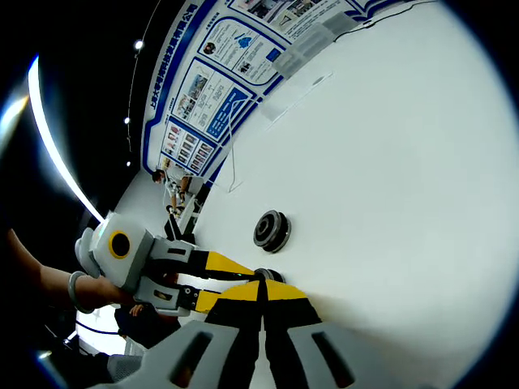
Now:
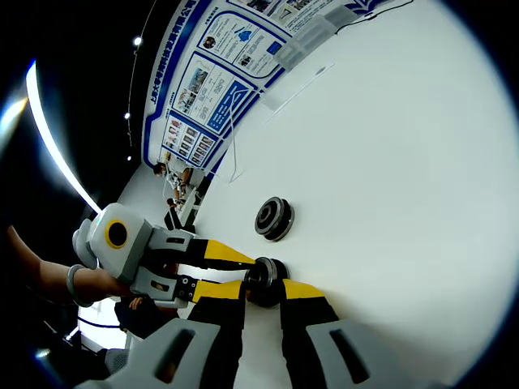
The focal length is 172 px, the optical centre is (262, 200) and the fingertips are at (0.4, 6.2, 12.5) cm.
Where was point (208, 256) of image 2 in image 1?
[209, 267]
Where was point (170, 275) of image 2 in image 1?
[173, 285]
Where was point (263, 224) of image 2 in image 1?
[261, 237]
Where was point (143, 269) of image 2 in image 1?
[146, 279]
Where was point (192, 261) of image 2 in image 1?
[193, 271]
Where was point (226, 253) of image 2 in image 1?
[226, 264]
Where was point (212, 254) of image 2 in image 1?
[213, 266]
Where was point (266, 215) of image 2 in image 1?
[264, 228]
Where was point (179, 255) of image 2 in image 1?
[180, 265]
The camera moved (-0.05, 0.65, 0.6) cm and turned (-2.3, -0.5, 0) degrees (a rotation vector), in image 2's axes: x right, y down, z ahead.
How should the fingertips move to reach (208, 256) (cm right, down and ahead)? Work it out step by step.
Same point in image 1: (209, 267)
Lens distortion: small
With the camera's turn undone = (209, 267) rotated by (2.3, 0.5, 0) degrees = (211, 259)
Disparity in x = 211 - 208 = 3 px, too small to triangulate
Depth ≈ 13.9 cm
Right of the camera ≈ -4.7 cm
Down from the camera ≈ 4.9 cm
Offset = (right, down, depth) - fingertips = (-4.7, 4.9, 13.9) - (0.4, 6.2, 12.5) = (-5.1, -1.3, 1.4) cm
Between the fingers? no
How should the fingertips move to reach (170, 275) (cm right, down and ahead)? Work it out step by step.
Same point in image 1: (173, 285)
Lens distortion: too large to triangulate
Depth ≈ 13.6 cm
Right of the camera ≈ -8.8 cm
Down from the camera ≈ 7.3 cm
Offset = (right, down, depth) - fingertips = (-8.8, 7.3, 13.6) - (0.4, 6.2, 12.5) = (-9.2, 1.1, 1.1) cm
Between the fingers? no
